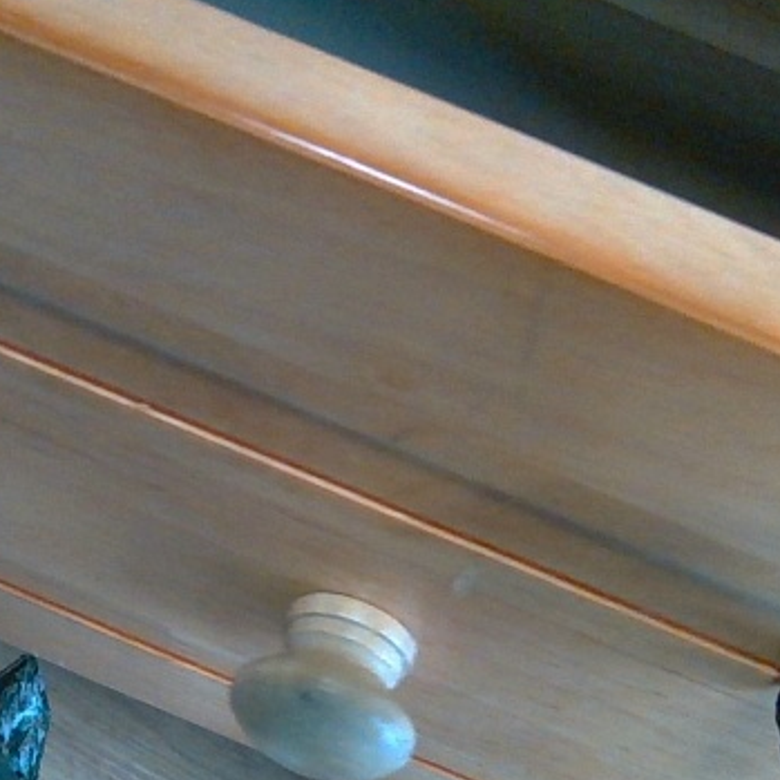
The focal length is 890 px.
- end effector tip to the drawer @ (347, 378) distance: 0.04 m
